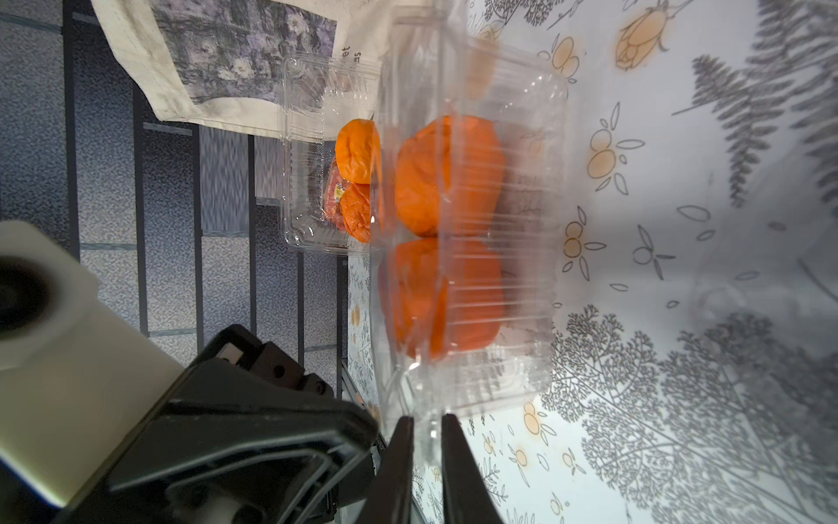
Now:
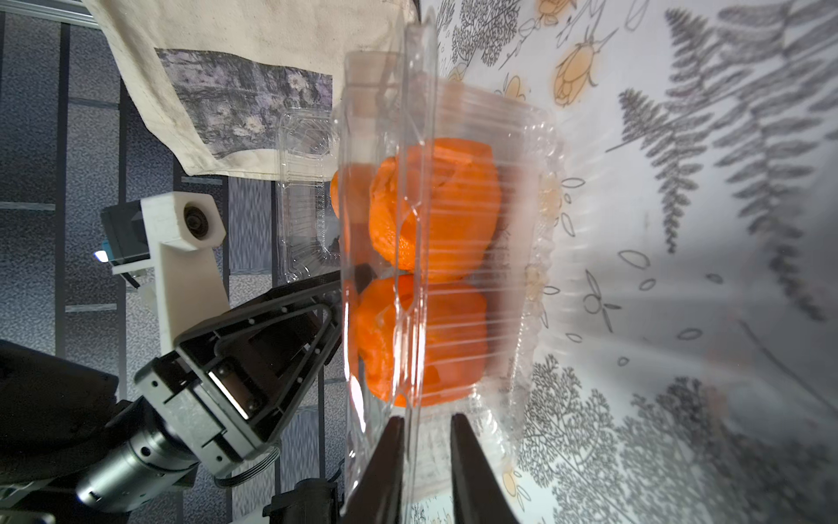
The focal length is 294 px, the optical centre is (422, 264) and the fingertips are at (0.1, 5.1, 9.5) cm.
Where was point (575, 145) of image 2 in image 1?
[636, 108]
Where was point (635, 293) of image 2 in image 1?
[692, 243]
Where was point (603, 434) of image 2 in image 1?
[644, 368]
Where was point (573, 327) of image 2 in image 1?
[619, 278]
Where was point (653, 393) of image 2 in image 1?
[702, 328]
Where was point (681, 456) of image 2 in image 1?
[725, 378]
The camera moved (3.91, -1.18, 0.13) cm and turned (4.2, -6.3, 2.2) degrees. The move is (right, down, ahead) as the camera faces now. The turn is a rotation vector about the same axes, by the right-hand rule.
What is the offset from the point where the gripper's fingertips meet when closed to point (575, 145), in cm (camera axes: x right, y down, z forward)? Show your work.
In image 1: (636, 108)
Lens distortion: small
With the camera's turn undone = (636, 108) rotated by (-4.2, 6.3, -2.2) degrees = (674, 113)
Shift in x = 674 - 575 = 99 px
Pixels from centre = 674 - 422 = 252 px
Depth = (focal length * move right - pixels from centre * move ahead) / shift = (294 * 3.91 - 252 * 0.13) / 99 = (1149.54 - 32.76) / 99 = 1116.78 / 99 = 11.3 cm
Right of the camera ≈ 5.9 cm
Down from the camera ≈ -4.2 cm
Offset = (right, down, depth) - fingertips = (5.9, -4.2, 11.3) - (0.1, 5.1, 9.5) = (5.8, -9.3, 1.8) cm
Between the fingers? no
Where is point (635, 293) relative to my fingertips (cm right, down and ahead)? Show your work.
In image 1: (692, 243)
Lens distortion: small
With the camera's turn undone = (692, 243) rotated by (-4.2, 6.3, -2.2) degrees = (756, 251)
Shift in x = 756 - 635 = 121 px
Pixels from centre = 756 - 422 = 334 px
Depth = (focal length * move right - pixels from centre * move ahead) / shift = (294 * 3.91 - 334 * 0.13) / 121 = (1149.54 - 43.42) / 121 = 1106.12 / 121 = 9.1 cm
Right of the camera = (x - centre x) * depth / focal length = (635 - 422) * 9.1 / 294 = 6.6 cm
Down from the camera = (y - centre y) * depth / focal length = (293 - 264) * 9.1 / 294 = 0.9 cm
Offset = (right, down, depth) - fingertips = (6.6, 0.9, 9.1) - (0.1, 5.1, 9.5) = (6.5, -4.2, -0.4) cm
Between the fingers? no
